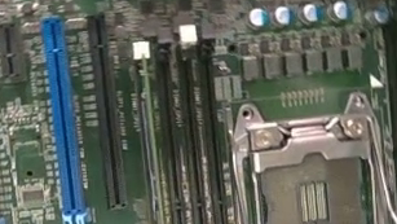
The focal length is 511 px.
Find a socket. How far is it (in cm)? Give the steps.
Pixel: (313, 197)
Opposite edges: (238, 210), (386, 188)
Size in the image = √((386 - 238)² + (210 - 188)²) = 150 px
True size ≈ 7.7 cm
Depth = focal length · true size / size in the image = 511 · 7.7 / 150 = 26.2 cm
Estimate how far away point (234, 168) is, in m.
0.25
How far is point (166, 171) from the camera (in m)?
0.25
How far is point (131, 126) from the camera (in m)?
0.25
